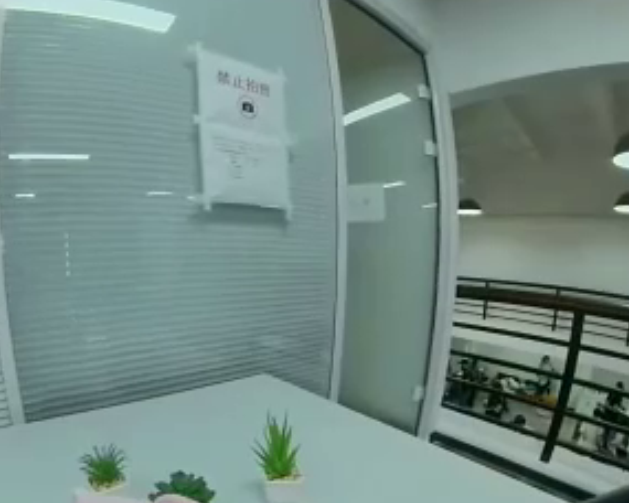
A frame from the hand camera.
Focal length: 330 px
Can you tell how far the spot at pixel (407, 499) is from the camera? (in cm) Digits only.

42

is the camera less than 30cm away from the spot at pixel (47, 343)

no

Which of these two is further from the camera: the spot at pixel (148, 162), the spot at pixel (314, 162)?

spot at pixel (314, 162)

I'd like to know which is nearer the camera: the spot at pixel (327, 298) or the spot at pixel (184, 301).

spot at pixel (184, 301)

